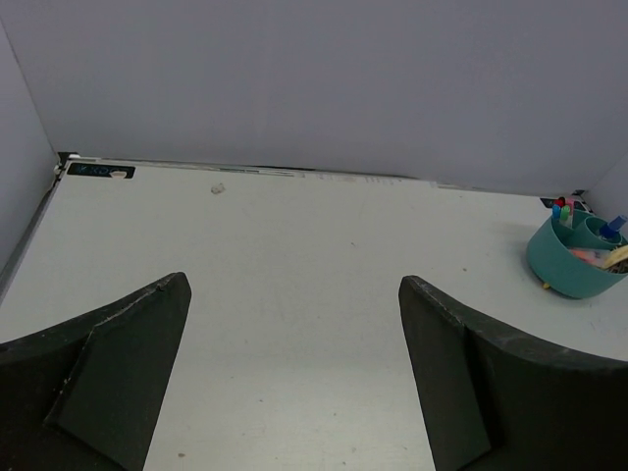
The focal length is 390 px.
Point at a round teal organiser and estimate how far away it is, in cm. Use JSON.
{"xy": [567, 275], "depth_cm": 63.9}
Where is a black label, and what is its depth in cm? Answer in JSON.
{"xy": [77, 169], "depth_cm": 68.3}
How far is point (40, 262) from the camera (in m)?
0.552
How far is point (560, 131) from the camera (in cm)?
79.6
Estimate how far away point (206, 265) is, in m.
0.599
